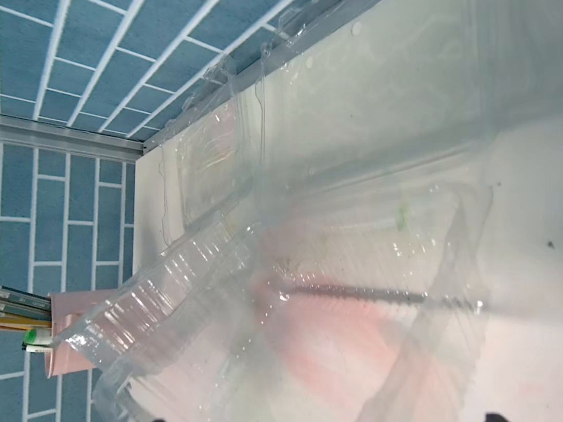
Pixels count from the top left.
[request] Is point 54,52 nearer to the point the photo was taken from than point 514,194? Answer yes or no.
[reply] no
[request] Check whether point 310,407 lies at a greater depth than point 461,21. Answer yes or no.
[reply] yes
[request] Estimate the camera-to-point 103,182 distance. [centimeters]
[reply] 64.0 cm.
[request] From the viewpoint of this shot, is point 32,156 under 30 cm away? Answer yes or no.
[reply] no
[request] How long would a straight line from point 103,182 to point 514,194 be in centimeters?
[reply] My estimate is 64.3 cm.
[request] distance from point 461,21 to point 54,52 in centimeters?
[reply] Approximately 36.8 cm.
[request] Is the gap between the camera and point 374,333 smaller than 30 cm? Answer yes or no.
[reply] yes
